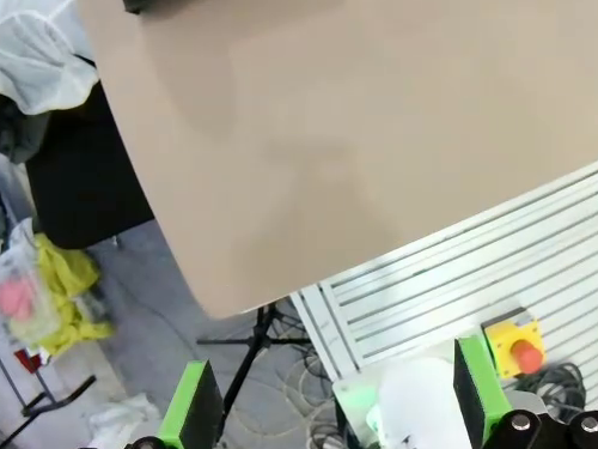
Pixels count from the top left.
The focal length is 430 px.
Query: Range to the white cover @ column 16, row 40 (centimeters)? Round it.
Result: Estimated at 71 cm.
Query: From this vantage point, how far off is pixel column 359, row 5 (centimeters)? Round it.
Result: Estimated at 42 cm.
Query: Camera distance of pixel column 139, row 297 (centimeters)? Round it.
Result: 148 cm, roughly.
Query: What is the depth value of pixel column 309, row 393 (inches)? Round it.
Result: Depth: 58 in.
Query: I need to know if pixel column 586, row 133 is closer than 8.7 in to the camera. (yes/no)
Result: no
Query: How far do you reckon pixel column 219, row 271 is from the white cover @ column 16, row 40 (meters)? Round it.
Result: About 0.71 m, straight-line.
